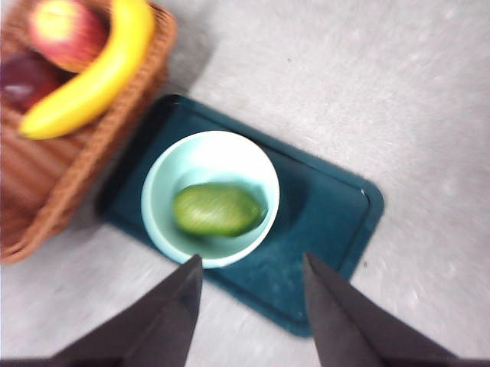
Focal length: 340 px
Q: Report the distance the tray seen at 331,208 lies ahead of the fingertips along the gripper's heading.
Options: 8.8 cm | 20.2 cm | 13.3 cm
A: 20.2 cm
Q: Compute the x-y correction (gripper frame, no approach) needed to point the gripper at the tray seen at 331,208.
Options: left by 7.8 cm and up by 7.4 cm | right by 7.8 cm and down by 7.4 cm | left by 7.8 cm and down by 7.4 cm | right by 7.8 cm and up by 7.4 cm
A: right by 7.8 cm and down by 7.4 cm
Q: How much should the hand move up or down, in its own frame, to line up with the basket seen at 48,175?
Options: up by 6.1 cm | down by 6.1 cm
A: down by 6.1 cm
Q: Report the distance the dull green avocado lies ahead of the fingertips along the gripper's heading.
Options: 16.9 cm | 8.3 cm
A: 16.9 cm
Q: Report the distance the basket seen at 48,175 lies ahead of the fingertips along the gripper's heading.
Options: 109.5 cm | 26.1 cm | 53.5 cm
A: 26.1 cm
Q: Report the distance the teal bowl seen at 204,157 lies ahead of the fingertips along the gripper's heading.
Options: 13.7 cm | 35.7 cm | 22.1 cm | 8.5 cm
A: 22.1 cm
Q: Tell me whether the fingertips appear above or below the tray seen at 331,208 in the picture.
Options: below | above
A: below
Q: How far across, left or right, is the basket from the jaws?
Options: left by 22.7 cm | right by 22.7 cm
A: left by 22.7 cm
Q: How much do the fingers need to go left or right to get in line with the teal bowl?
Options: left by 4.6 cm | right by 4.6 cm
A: left by 4.6 cm
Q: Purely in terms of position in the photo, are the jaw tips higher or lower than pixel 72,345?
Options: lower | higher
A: higher
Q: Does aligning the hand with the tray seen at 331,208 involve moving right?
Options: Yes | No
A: Yes
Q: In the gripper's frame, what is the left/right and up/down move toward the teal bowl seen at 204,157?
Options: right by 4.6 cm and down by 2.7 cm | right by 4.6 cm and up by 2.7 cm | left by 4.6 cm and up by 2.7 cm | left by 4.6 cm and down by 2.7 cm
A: left by 4.6 cm and down by 2.7 cm
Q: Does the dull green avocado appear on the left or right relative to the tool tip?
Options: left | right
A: left
